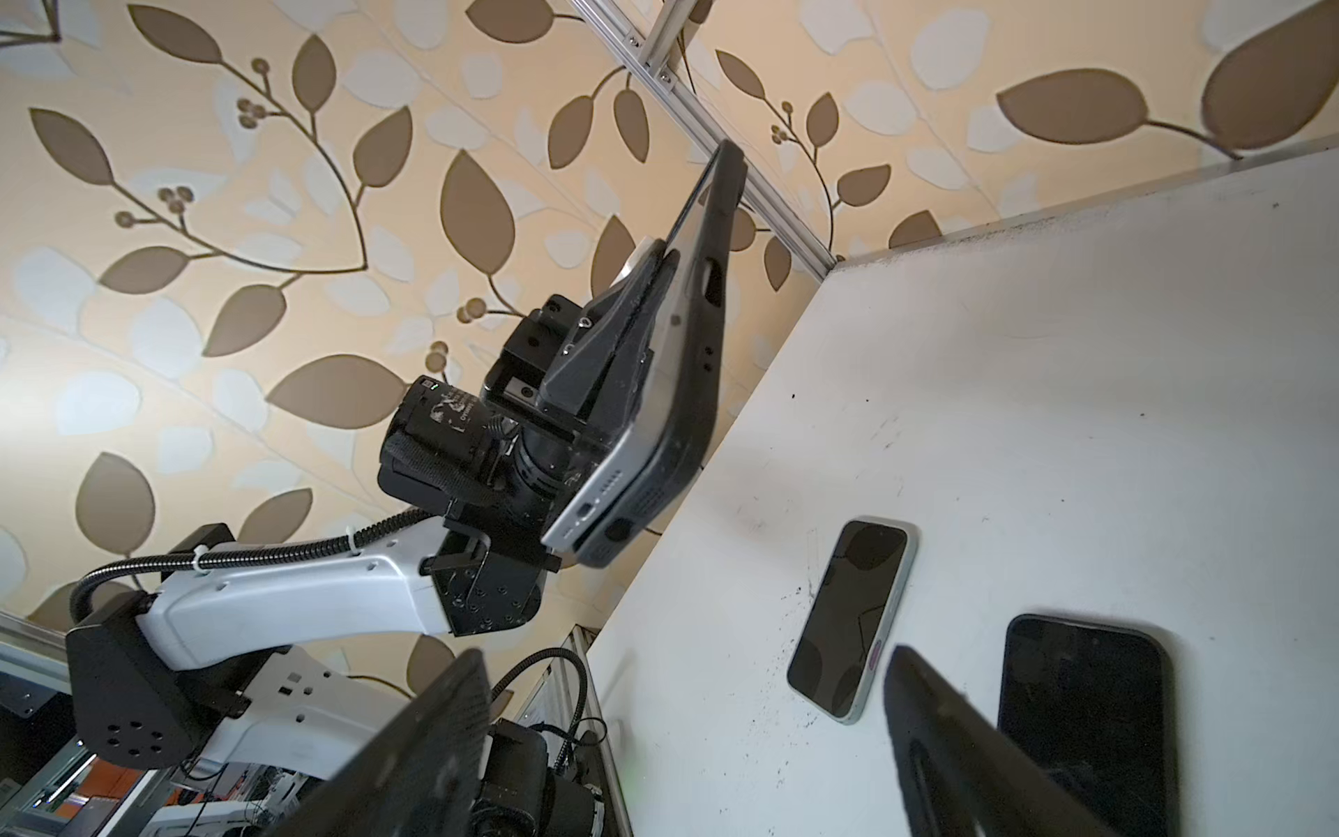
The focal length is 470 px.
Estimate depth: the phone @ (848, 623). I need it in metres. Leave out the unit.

0.386

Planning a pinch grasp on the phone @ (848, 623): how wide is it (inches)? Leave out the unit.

2.7

